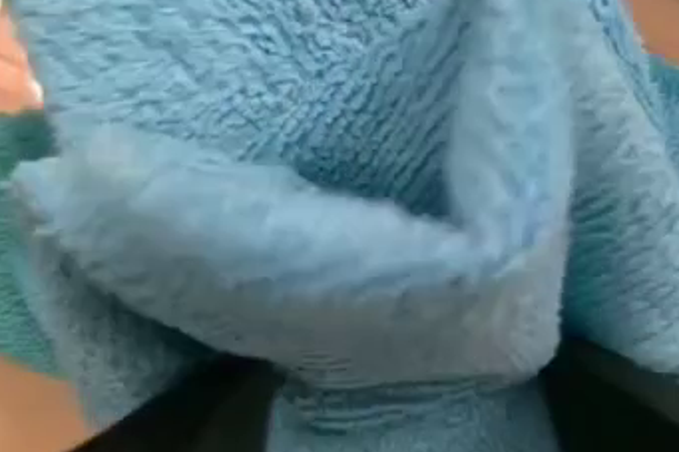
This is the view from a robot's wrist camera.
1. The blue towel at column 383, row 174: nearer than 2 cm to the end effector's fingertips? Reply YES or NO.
NO
